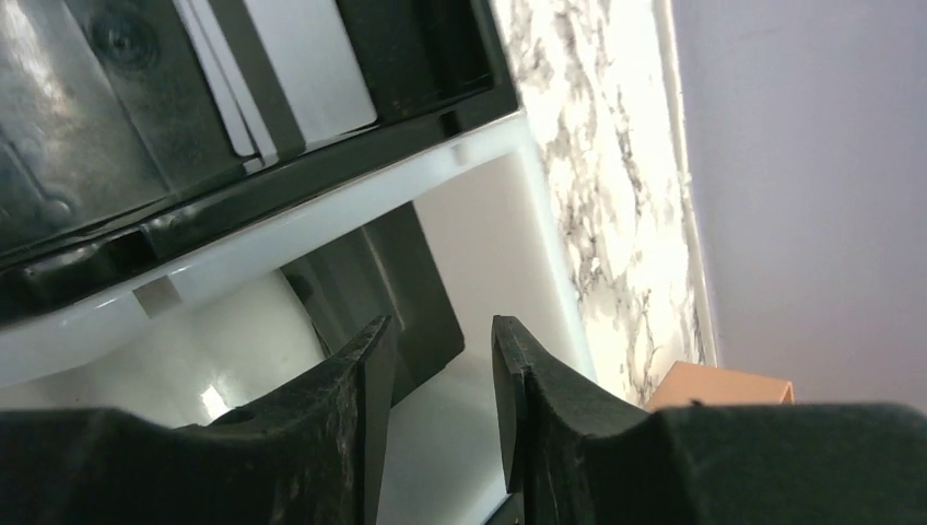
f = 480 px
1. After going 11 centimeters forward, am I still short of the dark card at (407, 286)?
no
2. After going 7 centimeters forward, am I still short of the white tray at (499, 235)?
no
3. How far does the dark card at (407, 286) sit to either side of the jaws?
2.0 centimeters to the left
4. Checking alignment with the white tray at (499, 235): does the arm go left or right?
right
